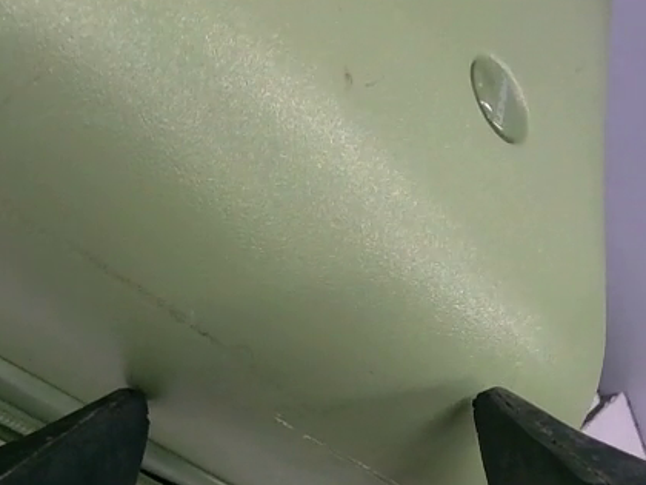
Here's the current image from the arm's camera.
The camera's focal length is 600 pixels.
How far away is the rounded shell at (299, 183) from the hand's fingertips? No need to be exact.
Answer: Approx. 5 cm.
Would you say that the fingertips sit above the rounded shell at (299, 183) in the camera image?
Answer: No.
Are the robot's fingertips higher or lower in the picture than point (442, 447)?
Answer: Higher.
